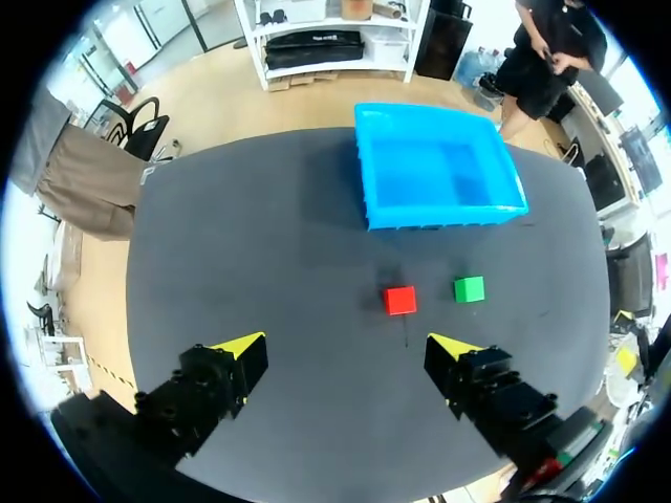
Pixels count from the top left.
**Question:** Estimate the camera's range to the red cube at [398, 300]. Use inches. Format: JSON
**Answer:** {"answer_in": 9.4}

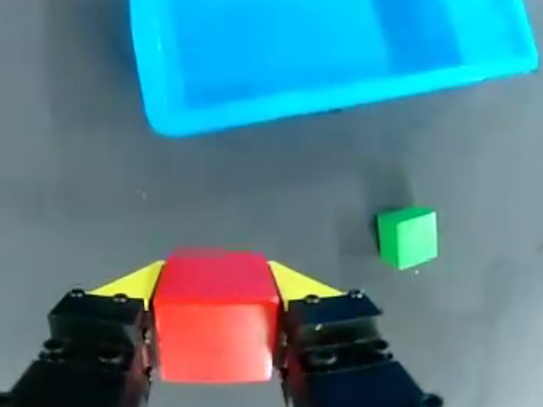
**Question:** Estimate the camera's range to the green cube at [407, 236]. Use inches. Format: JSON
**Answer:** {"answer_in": 7.5}

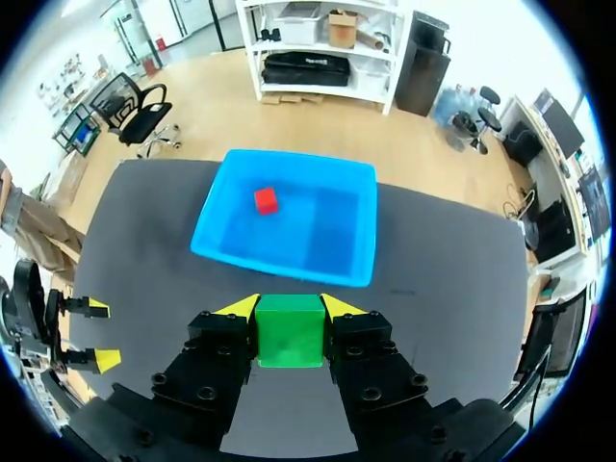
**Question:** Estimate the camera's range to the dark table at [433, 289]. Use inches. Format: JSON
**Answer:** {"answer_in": 10.4}

